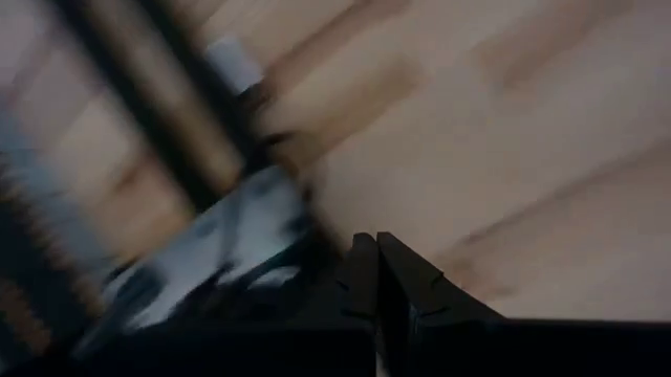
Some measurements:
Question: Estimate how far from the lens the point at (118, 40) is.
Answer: 22.5 cm

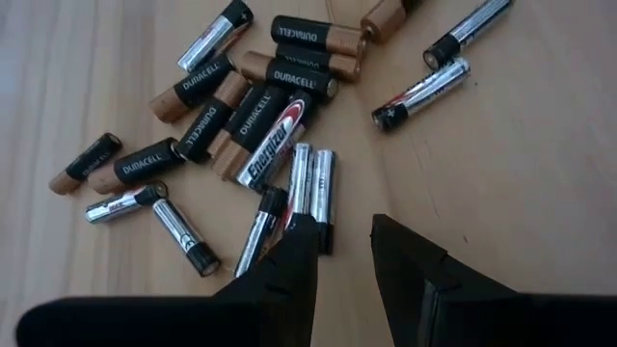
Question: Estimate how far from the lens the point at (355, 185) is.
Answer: 13.2 cm

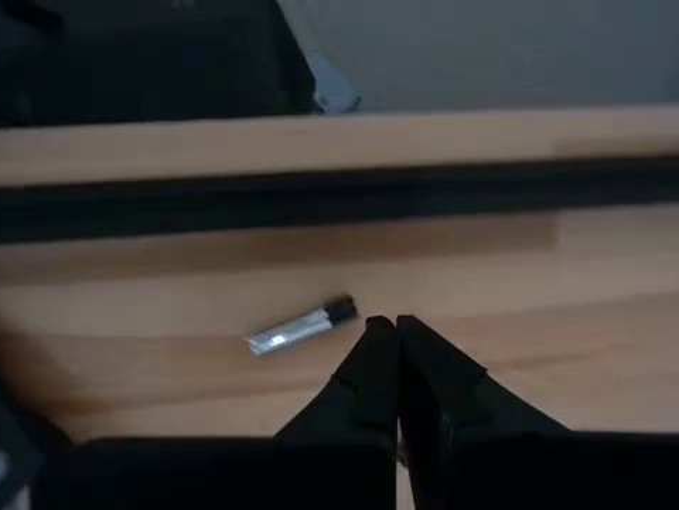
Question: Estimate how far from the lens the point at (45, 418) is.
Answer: 17.1 cm

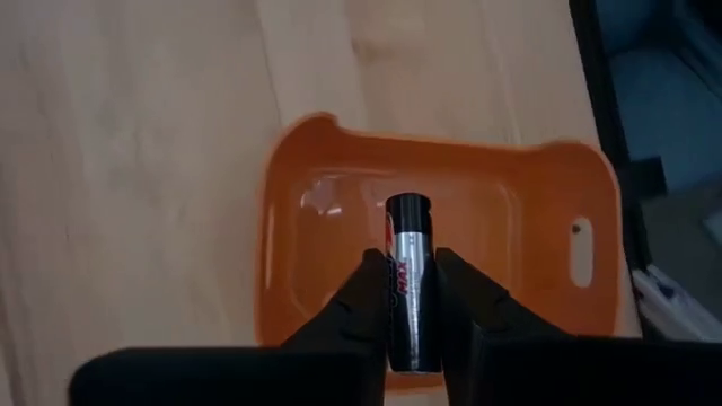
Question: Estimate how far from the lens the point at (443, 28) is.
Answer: 21.2 cm

